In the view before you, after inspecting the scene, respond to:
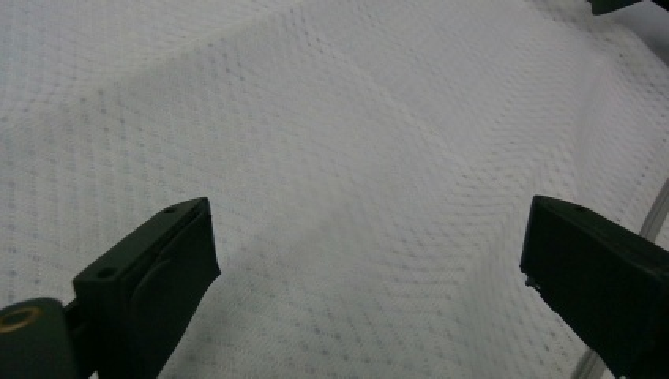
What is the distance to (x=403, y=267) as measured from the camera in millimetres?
148

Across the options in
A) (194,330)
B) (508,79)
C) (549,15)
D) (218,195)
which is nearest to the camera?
(194,330)

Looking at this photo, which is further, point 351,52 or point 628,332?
point 351,52

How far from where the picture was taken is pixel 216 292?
0.413 feet

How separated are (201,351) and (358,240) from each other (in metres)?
0.07

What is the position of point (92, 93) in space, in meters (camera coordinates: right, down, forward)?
(-0.108, -0.043, 0.151)

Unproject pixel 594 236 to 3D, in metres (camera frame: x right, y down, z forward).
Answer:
(0.057, 0.010, 0.075)

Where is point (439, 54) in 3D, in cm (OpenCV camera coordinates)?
(6.7, -8.8, 22.1)

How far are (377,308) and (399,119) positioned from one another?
0.335 feet

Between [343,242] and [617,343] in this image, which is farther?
[343,242]

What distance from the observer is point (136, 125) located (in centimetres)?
14.9

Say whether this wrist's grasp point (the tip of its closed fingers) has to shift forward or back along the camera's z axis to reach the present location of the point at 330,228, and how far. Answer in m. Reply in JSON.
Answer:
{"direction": "forward", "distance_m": 0.035}

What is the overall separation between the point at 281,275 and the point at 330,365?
0.04 m

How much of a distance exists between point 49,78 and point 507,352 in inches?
9.09

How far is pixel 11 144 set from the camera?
0.13 metres

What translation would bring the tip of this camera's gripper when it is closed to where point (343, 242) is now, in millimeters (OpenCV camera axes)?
(-6, 15, 33)

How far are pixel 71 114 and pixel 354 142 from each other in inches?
4.93

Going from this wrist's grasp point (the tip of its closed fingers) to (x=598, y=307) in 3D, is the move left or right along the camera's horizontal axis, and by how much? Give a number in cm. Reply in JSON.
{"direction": "right", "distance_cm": 4.8}

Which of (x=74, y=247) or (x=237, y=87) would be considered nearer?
(x=74, y=247)

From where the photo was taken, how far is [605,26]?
29.2 cm

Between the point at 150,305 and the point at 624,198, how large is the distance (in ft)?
0.82

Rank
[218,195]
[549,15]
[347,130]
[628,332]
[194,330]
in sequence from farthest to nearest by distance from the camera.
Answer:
[549,15] > [347,130] > [218,195] > [194,330] > [628,332]

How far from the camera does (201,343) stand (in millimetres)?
117

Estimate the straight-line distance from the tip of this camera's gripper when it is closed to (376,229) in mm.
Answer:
42

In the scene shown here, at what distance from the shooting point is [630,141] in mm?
230

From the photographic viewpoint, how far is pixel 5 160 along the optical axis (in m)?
0.13

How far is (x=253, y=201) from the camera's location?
0.14 meters
